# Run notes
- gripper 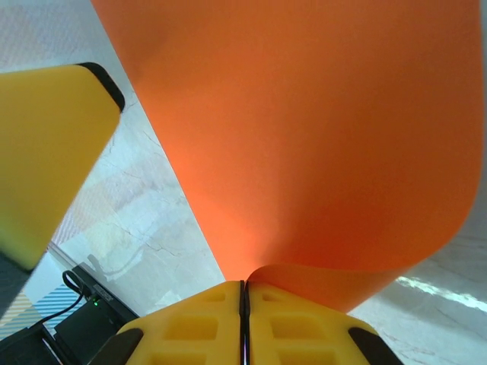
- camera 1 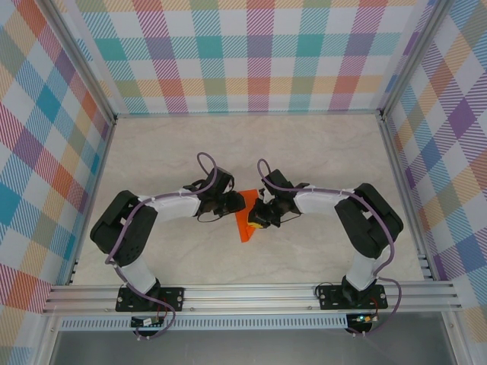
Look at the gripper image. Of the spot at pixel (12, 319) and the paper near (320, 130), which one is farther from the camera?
the spot at pixel (12, 319)
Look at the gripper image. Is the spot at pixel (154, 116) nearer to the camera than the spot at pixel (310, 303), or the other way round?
the spot at pixel (310, 303)
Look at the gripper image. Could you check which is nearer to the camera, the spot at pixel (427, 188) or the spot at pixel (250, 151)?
the spot at pixel (427, 188)
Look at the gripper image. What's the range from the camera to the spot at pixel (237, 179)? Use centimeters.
approx. 10.0 cm
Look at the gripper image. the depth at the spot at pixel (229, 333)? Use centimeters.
approx. 6.1 cm
